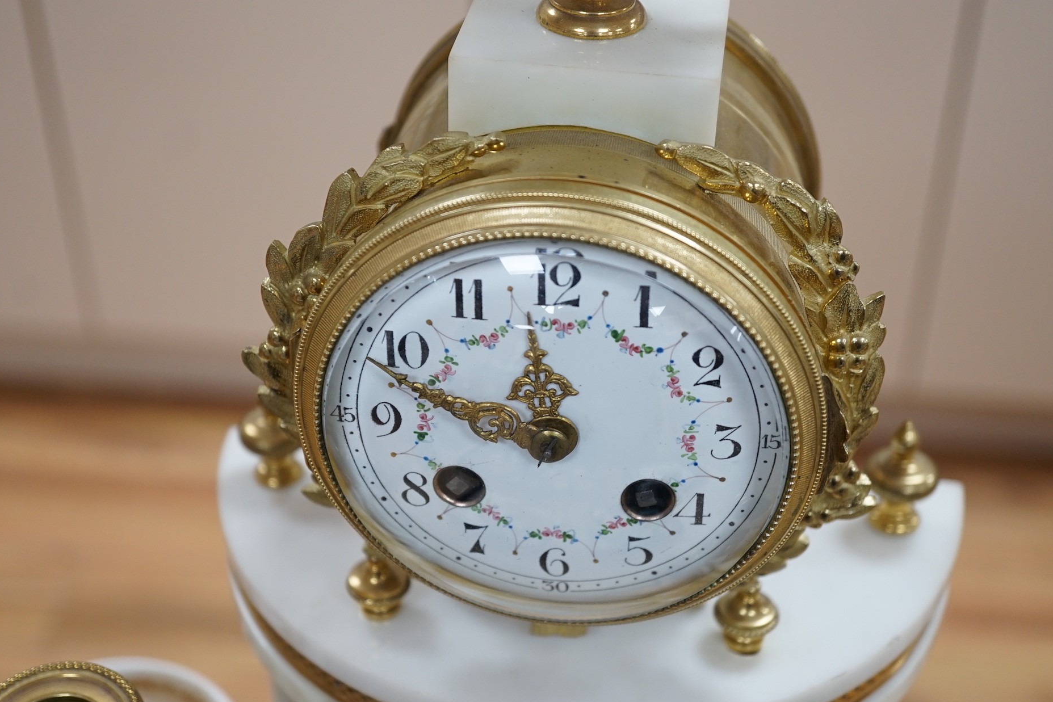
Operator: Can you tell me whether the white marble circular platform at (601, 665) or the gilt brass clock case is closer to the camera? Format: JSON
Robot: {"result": "gilt brass clock case"}
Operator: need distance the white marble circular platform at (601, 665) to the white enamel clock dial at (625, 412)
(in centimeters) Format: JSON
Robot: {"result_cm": 7.4}
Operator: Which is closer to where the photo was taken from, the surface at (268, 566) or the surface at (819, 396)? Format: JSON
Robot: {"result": "surface at (819, 396)"}
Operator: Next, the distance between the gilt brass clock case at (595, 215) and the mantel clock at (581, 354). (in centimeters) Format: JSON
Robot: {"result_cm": 2.7}
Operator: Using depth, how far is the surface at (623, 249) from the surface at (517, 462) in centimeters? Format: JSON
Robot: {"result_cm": 5.3}
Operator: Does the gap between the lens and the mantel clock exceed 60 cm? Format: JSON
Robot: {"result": false}
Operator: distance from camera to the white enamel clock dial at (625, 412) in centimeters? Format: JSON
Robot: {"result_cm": 39.7}
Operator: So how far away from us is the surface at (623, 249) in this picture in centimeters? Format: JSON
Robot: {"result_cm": 37.8}
